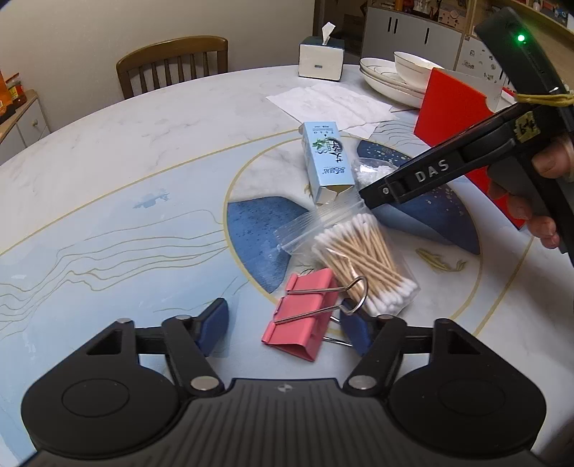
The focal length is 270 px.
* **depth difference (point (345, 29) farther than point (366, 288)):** 196.1 cm
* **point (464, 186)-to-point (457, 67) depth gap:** 111.8 cm
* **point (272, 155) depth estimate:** 28.1 cm
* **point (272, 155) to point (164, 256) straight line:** 15.7 cm
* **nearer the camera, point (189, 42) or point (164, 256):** Point (164, 256)
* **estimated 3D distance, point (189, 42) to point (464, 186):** 106.0 cm
